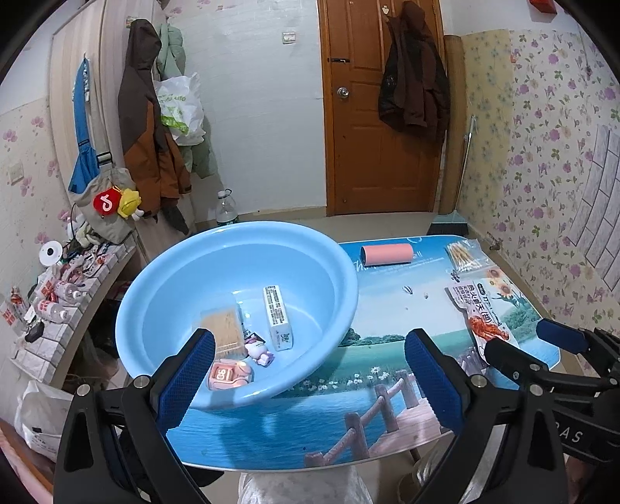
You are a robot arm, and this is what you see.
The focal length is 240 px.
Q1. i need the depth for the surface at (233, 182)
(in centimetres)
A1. 153.2 centimetres

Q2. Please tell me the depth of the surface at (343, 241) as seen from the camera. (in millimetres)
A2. 1488 millimetres

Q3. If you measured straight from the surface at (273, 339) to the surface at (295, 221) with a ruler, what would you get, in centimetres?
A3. 151.1 centimetres

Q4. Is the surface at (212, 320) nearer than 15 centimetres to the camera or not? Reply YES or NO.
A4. NO

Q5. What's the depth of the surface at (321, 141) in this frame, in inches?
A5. 56.2 inches

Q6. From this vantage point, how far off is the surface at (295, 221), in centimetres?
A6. 170.6 centimetres

